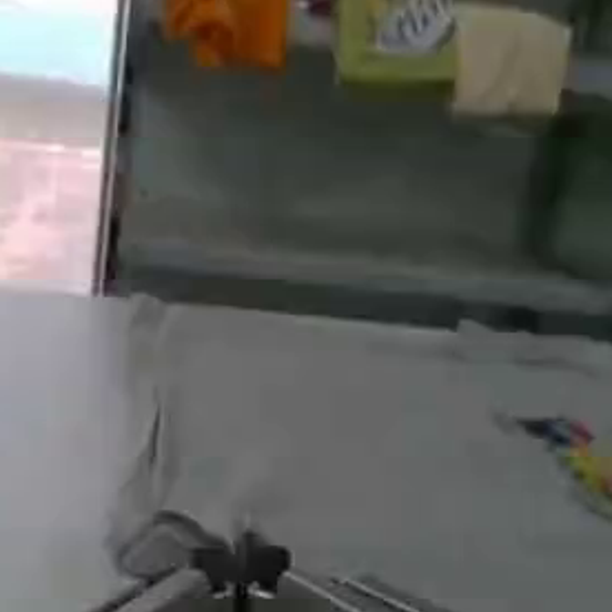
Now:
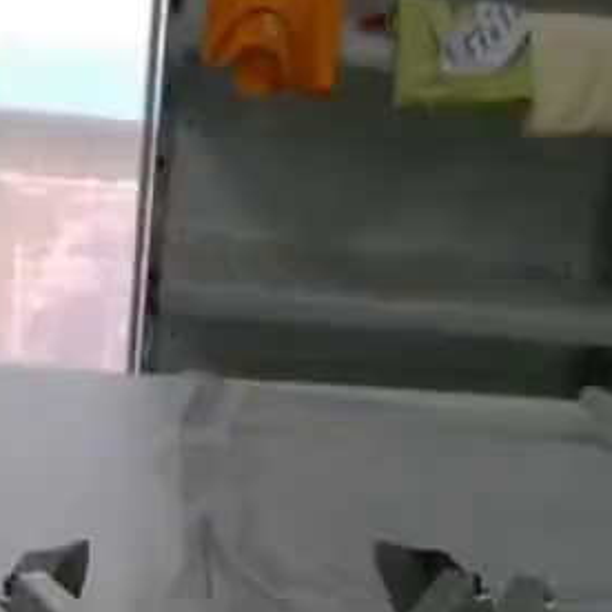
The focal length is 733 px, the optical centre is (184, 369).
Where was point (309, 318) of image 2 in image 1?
[254, 272]
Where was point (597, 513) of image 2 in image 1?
[449, 402]
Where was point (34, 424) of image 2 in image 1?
[14, 327]
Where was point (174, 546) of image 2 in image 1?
[123, 405]
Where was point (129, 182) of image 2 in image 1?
[93, 150]
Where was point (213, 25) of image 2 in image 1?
[174, 0]
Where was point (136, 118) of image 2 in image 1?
[101, 84]
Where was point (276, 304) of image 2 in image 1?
[224, 259]
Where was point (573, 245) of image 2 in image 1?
[499, 218]
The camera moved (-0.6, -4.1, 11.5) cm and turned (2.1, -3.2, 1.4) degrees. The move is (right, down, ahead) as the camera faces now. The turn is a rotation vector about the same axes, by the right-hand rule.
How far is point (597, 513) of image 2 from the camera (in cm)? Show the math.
Same point in image 1: (449, 402)
Lens distortion: small
Corrected for the turn = (449, 402) rotated by (-2.1, 3.2, -1.4) degrees = (498, 423)
Shift in x = 498 − 597 = -99 px
Pixels from centre = 498 − 184 = 314 px
Depth = (focal length × move right − pixels from centre × move ahead) ÷ shift = (733 × (-0.6) − 314 × 11.5) ÷ (-99) = (-439.8 − 3611) ÷ (-99) = -4050.8 ÷ (-99) = 40.9 cm
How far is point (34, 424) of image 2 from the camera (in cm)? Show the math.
Same point in image 1: (14, 327)
Lens distortion: small
Corrected for the turn = (14, 327) rotated by (-2.1, 3.2, -1.4) degrees = (56, 358)
Shift in y = 358 − 424 = -66 px
Pixels from centre = 358 − 369 = -11 px
Depth = (focal length × move down − pixels from centre × move ahead) ÷ shift = (733 × (-4.1) − (-11) × 11.5) ÷ (-66) = (-3005.3 − (-126.5)) ÷ (-66) = -2878.8 ÷ (-66) = 43.6 cm
